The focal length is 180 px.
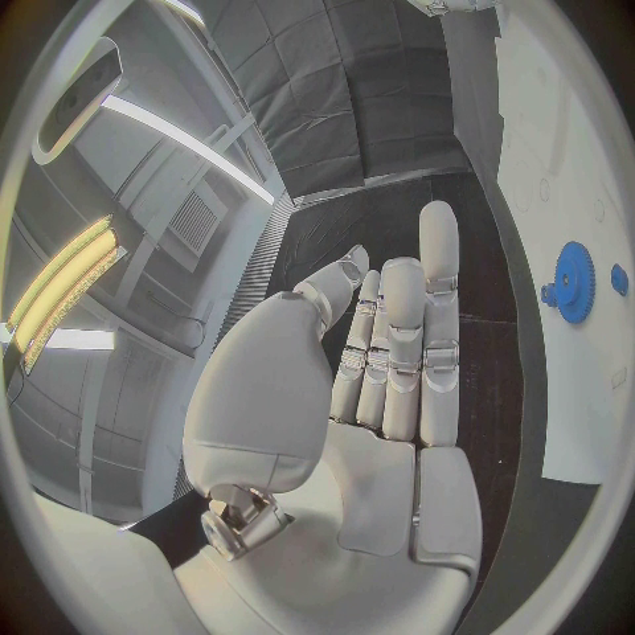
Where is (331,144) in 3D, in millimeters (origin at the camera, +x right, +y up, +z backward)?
(67, 884, -932)

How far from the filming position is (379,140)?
2.786 feet

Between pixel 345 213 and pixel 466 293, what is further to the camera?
pixel 345 213

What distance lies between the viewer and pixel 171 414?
108.9cm

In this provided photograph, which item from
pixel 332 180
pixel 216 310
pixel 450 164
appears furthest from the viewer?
pixel 216 310

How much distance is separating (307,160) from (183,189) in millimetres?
1098

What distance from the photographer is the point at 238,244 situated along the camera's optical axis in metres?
1.779

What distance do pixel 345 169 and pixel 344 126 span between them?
0.245 meters

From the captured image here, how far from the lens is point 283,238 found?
4.127 feet

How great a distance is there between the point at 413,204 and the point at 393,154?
1.043 ft

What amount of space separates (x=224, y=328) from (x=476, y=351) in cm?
148.9

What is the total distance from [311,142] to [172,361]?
172.6 cm

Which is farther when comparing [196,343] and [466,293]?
[196,343]

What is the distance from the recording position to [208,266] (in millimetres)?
1610

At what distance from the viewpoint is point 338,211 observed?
1097 millimetres

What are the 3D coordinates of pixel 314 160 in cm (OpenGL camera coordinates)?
(-4.5, 86.3, -103.9)

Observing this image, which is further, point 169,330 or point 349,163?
point 169,330

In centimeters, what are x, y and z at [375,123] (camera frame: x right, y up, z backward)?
(31.4, 90.8, -77.7)

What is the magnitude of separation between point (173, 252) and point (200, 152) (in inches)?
30.63

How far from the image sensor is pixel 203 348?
1272 millimetres

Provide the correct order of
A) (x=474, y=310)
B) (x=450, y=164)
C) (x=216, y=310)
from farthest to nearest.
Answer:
(x=216, y=310), (x=450, y=164), (x=474, y=310)

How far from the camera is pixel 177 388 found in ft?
3.815

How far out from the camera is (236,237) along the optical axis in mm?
1813
